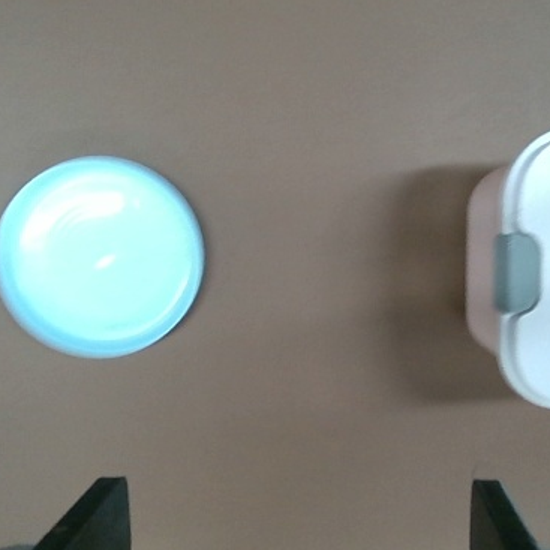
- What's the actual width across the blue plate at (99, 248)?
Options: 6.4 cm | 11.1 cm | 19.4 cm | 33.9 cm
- 19.4 cm
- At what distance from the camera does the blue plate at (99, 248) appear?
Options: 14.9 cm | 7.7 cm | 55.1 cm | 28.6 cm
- 55.1 cm
